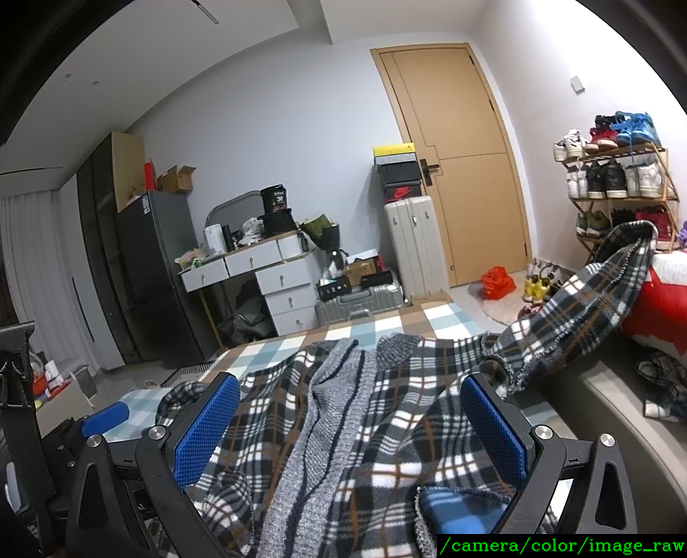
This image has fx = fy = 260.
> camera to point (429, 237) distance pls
Approx. 1.35 m
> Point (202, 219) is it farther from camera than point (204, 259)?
Yes
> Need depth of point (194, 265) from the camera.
Approx. 1.44 m
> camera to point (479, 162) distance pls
Approx. 1.59 m
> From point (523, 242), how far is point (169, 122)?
Approx. 3.20 m
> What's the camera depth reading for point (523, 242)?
Approx. 1.73 m
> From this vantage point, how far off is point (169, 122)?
Approx. 1.56 m
